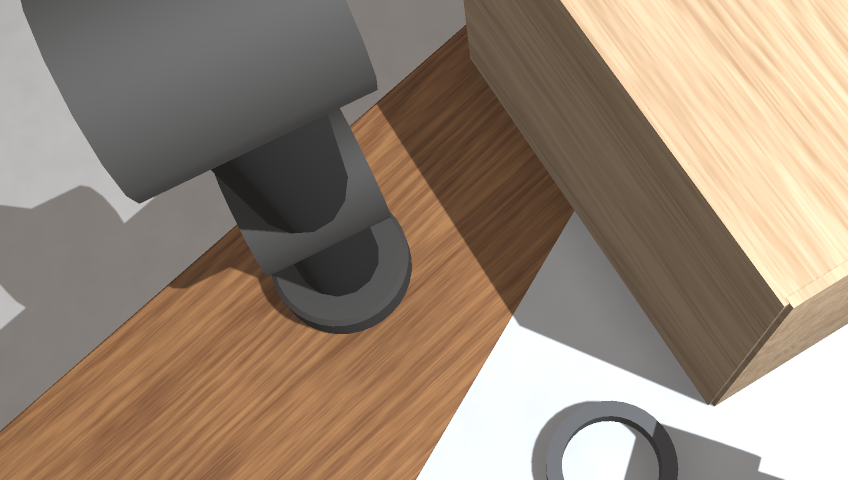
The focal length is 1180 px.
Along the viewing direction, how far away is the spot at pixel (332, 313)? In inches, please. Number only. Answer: 37.5
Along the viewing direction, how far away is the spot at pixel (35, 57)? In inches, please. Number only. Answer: 70.9
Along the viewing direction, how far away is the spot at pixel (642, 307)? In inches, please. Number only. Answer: 37.9
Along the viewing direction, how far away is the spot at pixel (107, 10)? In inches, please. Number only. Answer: 14.8
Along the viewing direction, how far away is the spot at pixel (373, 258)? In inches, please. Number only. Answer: 37.0
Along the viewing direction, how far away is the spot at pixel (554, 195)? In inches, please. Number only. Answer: 39.5
